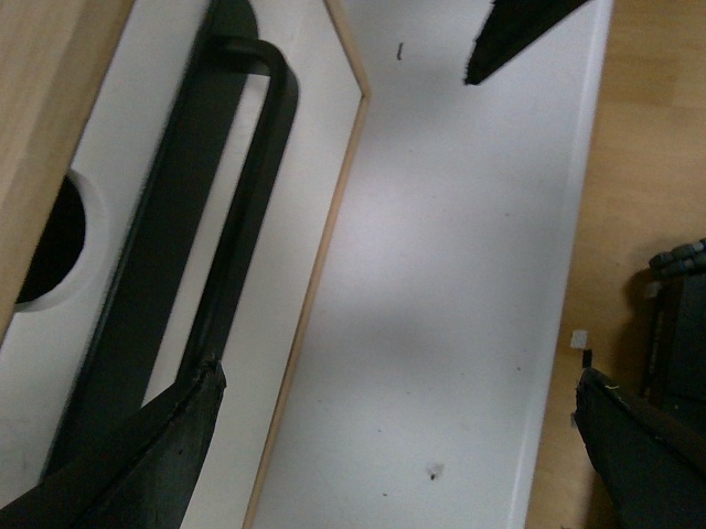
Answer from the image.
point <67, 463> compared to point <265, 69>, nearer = point <67, 463>
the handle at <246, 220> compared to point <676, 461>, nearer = point <676, 461>
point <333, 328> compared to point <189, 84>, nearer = point <189, 84>
